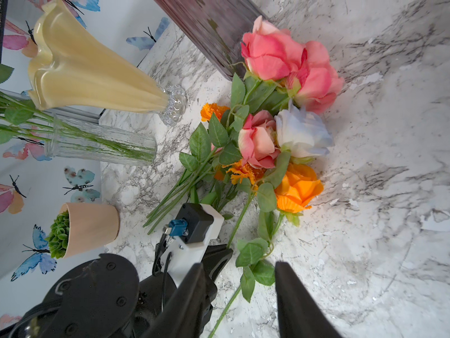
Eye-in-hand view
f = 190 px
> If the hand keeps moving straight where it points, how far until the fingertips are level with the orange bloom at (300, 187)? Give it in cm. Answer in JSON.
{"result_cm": 11.9}
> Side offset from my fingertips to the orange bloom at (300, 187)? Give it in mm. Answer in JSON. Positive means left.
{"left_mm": -71}
